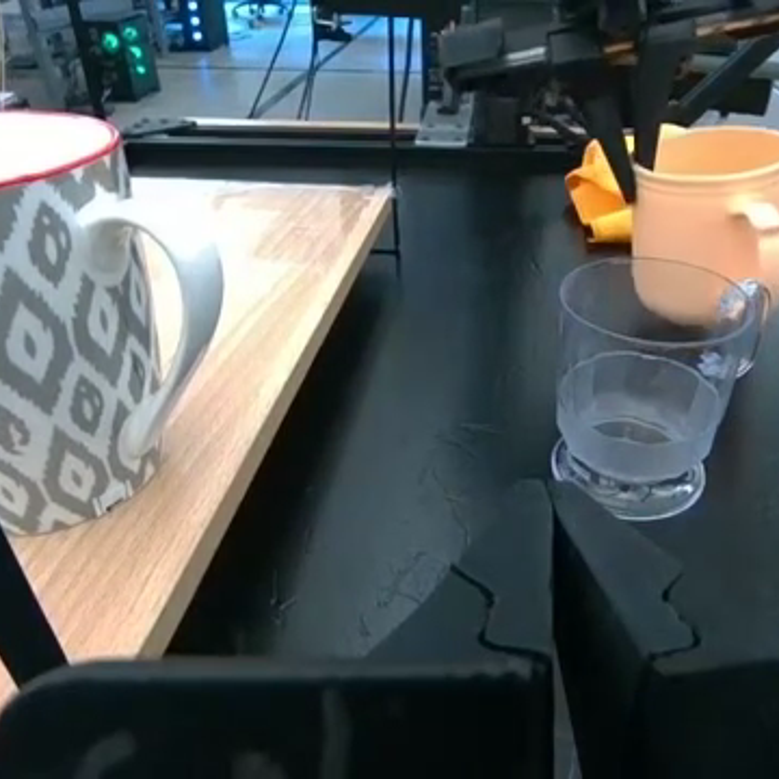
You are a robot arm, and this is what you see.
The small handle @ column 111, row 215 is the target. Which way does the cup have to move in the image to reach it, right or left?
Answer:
left
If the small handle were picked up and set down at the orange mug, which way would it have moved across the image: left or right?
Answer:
right
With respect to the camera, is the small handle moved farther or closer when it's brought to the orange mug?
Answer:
farther
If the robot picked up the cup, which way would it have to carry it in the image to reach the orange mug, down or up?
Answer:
up
